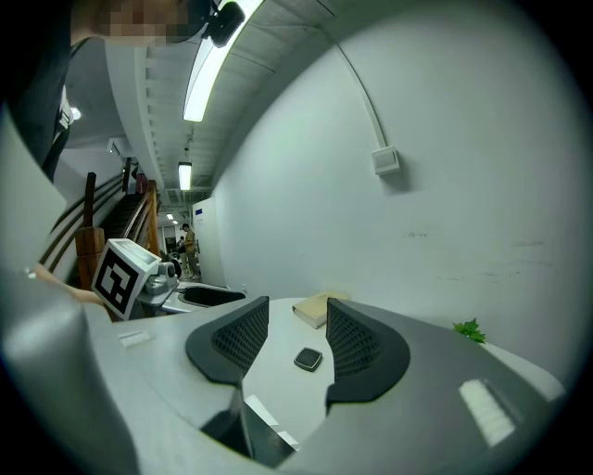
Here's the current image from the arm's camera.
The scene depth at the surface at (x=358, y=232) is 0.560 m.
Measured in 3D, the distance from the surface at (x=301, y=344) to the surface at (x=421, y=181) is 0.681 m.
Of the surface at (x=299, y=200) and the surface at (x=375, y=237), the one farther from the camera is the surface at (x=299, y=200).
The surface at (x=301, y=344) is at a depth of 0.402 m.
